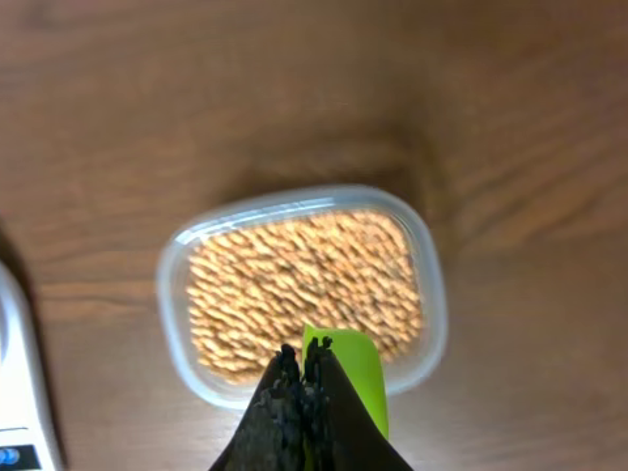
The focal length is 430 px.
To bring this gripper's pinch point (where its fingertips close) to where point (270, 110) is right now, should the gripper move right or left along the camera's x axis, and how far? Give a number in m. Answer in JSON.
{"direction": "left", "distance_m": 0.027}

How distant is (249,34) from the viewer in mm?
306

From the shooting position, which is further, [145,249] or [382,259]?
[145,249]

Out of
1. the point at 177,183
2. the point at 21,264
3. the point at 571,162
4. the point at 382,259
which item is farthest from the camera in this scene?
the point at 21,264

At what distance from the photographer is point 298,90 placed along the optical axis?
304 mm

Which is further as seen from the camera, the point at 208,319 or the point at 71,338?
the point at 71,338

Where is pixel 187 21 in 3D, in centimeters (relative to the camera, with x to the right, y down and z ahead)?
(-9.5, -16.0, 31.1)

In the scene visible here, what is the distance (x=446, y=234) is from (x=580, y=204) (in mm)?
87

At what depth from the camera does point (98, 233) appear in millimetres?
330

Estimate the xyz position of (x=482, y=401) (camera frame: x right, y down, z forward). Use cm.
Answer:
(11.7, 11.6, 30.3)

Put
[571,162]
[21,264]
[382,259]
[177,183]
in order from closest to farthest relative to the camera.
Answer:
[382,259]
[571,162]
[177,183]
[21,264]

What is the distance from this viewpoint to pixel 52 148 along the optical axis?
0.33 meters

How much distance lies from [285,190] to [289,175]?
11 mm

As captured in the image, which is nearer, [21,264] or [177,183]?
[177,183]

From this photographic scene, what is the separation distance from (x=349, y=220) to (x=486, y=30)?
16.0 centimetres

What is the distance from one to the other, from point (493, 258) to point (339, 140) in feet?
0.44

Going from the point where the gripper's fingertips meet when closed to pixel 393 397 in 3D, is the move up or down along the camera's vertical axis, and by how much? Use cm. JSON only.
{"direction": "down", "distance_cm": 8.2}

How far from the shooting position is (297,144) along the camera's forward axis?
1.007 ft

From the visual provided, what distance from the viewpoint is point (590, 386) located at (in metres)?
0.29

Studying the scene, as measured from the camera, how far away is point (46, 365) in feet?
1.13

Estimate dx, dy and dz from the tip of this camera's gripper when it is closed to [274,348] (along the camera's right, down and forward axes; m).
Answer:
(-0.020, 0.037, 0.171)

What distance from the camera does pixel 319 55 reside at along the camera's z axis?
301 millimetres

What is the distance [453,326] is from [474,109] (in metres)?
0.15

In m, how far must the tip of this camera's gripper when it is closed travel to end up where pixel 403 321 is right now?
0.17

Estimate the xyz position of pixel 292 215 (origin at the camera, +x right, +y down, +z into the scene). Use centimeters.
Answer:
(-1.3, -1.2, 24.4)

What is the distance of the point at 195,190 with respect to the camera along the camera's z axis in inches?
12.52

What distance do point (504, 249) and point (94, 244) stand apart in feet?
1.01
